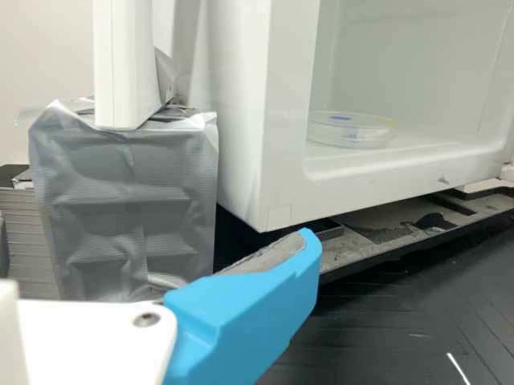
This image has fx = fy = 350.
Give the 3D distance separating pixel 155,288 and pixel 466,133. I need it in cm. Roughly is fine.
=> 29 cm.
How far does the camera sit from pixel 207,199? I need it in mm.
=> 173 mm.
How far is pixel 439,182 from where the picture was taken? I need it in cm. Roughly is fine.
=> 26 cm.
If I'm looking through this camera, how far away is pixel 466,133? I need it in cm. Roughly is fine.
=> 31 cm.
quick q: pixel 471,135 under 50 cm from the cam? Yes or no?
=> Yes.
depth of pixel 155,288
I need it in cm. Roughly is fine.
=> 19 cm.
